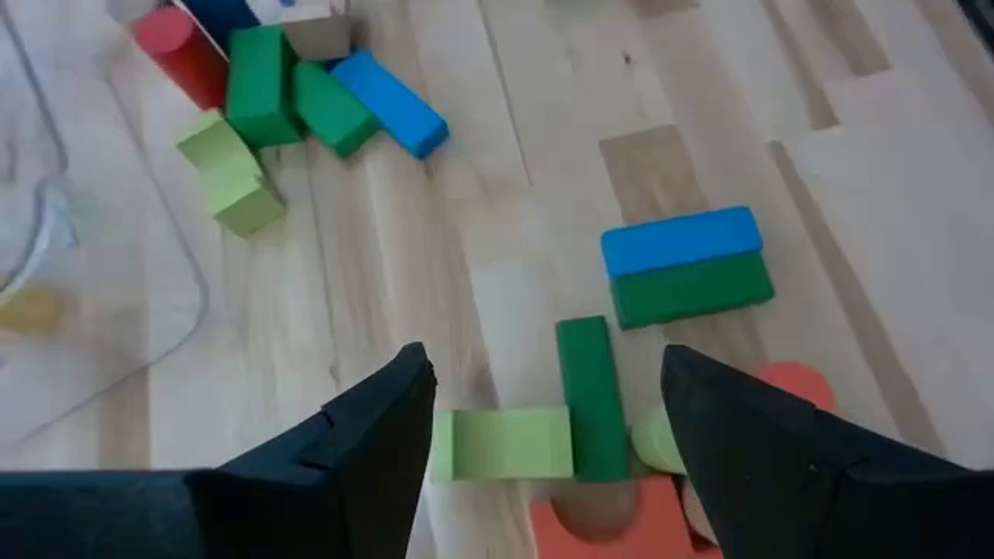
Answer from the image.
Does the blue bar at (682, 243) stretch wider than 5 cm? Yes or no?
no
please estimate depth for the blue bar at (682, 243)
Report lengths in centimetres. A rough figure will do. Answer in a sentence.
In camera coordinates, the blue bar at (682, 243) has a depth of 25 cm.
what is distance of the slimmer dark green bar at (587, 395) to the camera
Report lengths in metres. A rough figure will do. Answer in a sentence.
The camera is separated from the slimmer dark green bar at (587, 395) by 0.23 m.
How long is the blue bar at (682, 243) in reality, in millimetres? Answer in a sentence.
The maximum extent of the blue bar at (682, 243) is roughly 78 mm.
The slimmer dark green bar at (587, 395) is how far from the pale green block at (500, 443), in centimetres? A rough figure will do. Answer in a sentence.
The Euclidean distance from the pale green block at (500, 443) to the slimmer dark green bar at (587, 395) measures 5 cm.
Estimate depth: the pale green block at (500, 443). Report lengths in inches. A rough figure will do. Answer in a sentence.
The z-distance from the camera to the pale green block at (500, 443) is 9 in.
